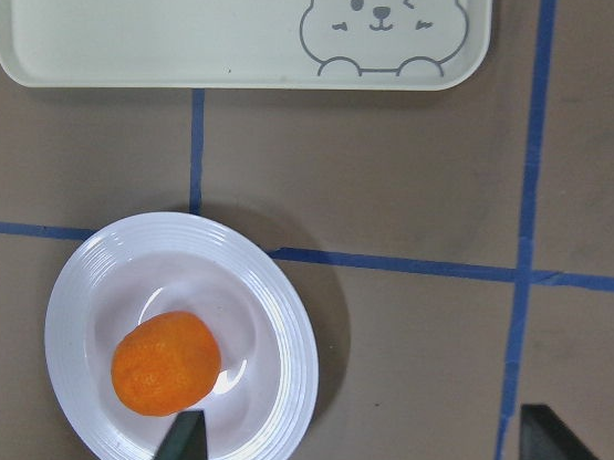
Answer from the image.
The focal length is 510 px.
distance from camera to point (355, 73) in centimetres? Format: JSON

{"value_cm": 35.9}

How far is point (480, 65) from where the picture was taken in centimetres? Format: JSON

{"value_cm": 34.0}

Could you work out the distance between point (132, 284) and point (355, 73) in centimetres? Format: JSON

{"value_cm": 23.2}

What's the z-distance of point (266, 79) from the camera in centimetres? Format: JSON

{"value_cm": 37.6}

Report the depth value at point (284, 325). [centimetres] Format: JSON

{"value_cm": 36.5}

